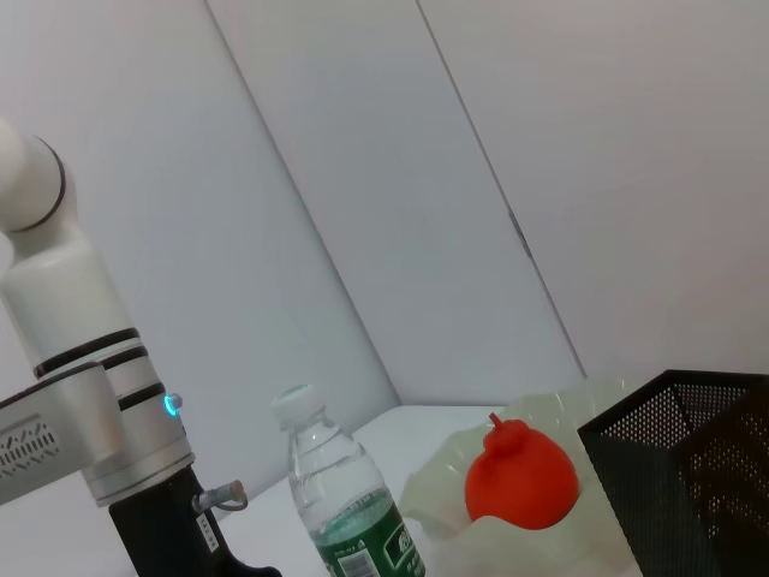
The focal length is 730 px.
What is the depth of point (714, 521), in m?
0.335
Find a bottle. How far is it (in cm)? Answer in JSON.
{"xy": [350, 511], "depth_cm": 46.7}
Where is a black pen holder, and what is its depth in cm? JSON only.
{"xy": [685, 463], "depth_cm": 33.0}
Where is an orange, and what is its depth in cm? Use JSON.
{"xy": [518, 471], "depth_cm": 53.1}
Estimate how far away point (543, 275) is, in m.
0.680
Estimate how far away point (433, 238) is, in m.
0.798
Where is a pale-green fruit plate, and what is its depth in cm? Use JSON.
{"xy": [439, 495], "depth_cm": 57.3}
